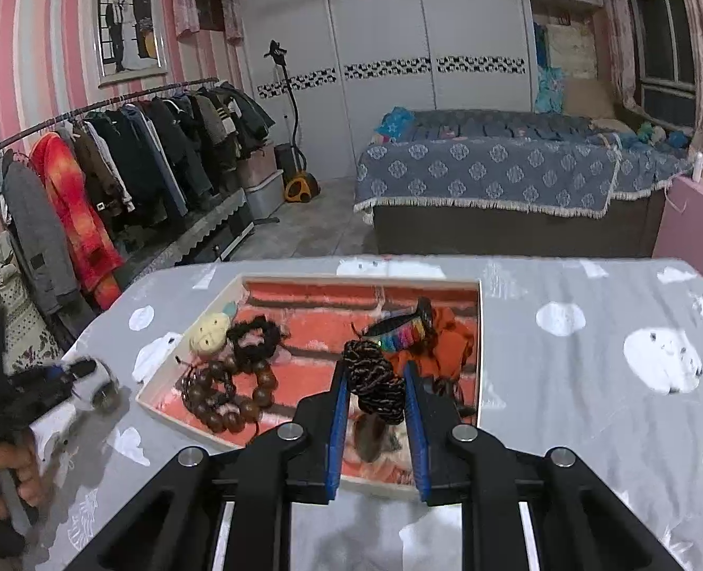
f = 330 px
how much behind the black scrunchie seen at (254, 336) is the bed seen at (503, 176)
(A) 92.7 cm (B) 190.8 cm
(A)
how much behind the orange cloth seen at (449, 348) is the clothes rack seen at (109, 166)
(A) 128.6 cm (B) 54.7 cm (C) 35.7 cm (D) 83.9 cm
(D)
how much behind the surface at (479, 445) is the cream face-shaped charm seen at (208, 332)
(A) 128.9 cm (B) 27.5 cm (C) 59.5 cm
(B)
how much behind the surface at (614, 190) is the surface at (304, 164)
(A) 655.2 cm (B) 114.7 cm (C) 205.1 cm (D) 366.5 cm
(C)
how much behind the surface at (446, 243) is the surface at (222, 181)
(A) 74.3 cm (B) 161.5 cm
(A)
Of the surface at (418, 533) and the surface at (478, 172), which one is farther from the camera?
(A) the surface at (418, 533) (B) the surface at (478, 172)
(B)
